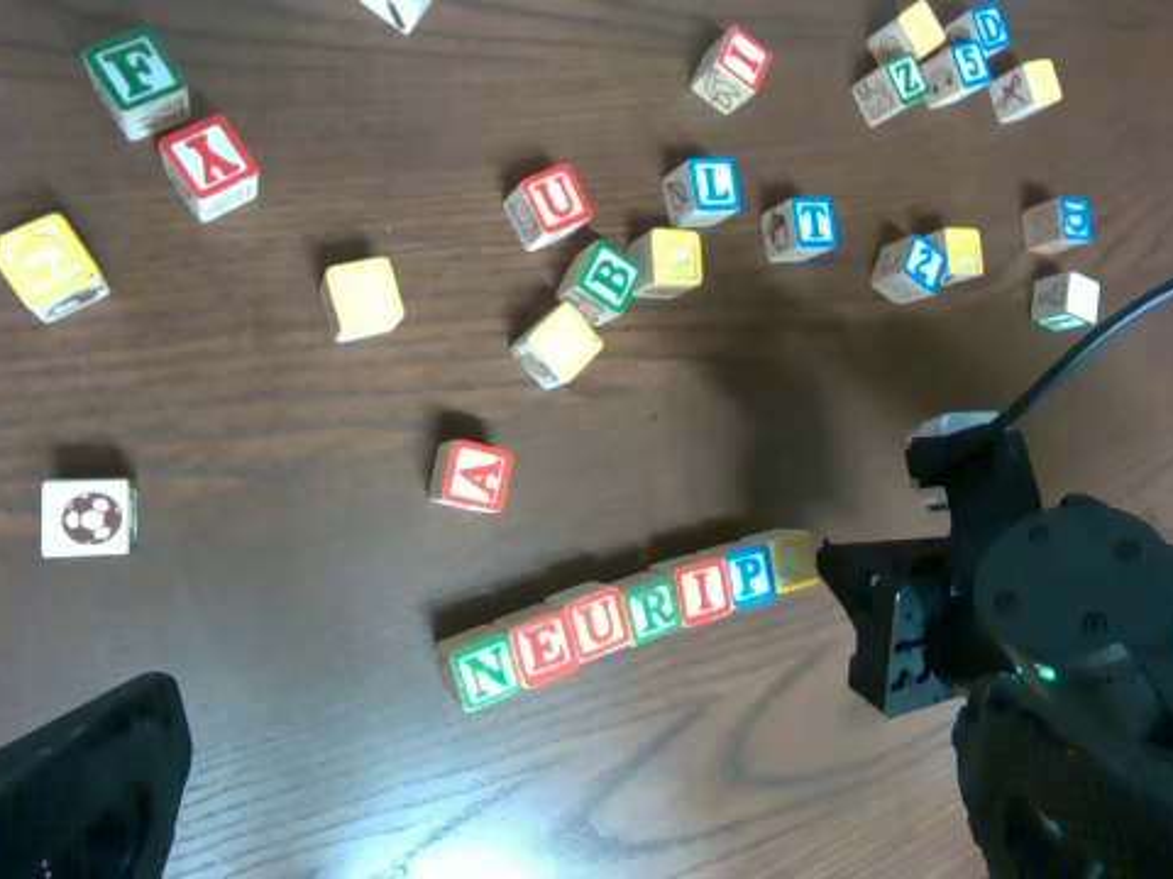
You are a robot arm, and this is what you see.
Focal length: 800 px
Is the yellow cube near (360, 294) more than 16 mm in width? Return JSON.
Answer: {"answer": true}
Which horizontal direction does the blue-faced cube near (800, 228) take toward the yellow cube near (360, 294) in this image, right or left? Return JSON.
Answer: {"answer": "left"}
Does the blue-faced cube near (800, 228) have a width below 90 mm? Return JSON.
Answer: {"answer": true}
